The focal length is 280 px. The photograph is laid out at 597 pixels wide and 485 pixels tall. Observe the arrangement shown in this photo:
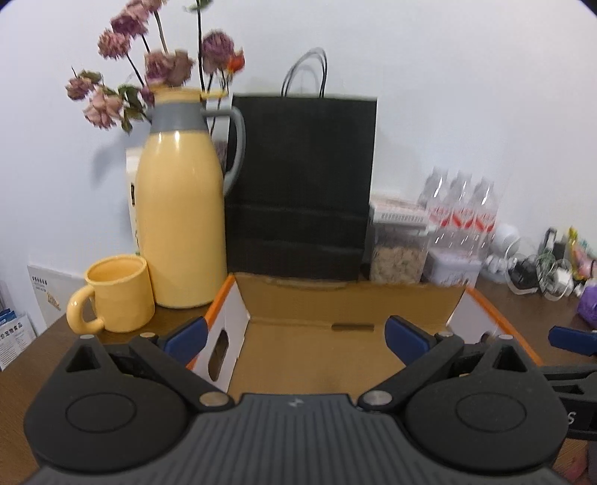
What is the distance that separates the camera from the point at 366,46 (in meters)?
0.453

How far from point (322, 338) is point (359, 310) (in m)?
0.061

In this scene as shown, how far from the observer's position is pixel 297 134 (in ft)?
1.437

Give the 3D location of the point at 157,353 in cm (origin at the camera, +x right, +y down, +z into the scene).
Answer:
(-4.6, 3.5, 7.9)

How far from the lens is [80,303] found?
25.6 centimetres

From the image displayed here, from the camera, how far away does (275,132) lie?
44.3 centimetres

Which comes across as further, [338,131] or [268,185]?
[268,185]

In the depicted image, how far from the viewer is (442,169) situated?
50.1 centimetres

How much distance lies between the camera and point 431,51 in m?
0.437

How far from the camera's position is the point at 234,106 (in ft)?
1.425

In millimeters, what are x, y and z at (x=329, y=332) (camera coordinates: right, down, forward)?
(43, 109, 354)

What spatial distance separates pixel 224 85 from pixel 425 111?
408mm

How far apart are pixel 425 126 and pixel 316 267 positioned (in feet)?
1.226

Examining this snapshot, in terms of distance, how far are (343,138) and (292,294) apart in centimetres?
26.3

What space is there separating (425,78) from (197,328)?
615 millimetres

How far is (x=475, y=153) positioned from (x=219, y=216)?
0.550 meters

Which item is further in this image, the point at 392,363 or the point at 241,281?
the point at 241,281

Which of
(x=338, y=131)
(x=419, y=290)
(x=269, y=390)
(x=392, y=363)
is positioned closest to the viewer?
(x=269, y=390)

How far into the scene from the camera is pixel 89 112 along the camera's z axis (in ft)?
1.035

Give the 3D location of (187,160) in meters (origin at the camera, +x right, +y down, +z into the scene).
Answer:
(-0.143, -0.117, 0.334)

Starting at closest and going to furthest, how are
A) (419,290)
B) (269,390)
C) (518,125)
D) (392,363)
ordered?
(269,390)
(392,363)
(419,290)
(518,125)

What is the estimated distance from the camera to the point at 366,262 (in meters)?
0.517

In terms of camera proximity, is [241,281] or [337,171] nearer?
[241,281]
